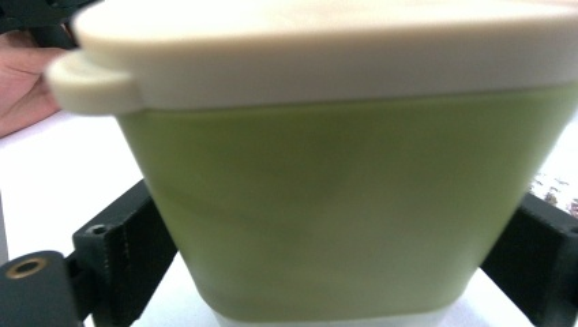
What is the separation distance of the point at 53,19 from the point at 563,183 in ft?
1.15

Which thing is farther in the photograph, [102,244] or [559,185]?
[559,185]

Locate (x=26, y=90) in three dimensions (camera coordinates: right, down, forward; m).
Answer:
(-0.210, -0.058, 0.236)

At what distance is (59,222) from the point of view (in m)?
0.18

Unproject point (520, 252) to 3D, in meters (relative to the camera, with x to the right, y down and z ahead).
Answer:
(0.056, 0.022, 0.071)

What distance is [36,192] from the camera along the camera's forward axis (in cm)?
19.7

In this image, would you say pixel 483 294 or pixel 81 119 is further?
pixel 81 119

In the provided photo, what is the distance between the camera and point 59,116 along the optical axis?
0.896 feet

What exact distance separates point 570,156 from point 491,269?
0.576 feet

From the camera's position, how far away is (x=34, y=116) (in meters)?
0.26

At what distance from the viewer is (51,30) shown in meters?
0.23

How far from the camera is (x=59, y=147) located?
23.5 centimetres

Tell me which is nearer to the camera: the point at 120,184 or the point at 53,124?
the point at 120,184

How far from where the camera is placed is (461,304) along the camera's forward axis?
126mm

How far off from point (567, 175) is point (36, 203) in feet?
1.10

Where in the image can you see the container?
(341,220)

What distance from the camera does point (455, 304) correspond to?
4.99 inches

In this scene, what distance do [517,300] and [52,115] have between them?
1.156 feet
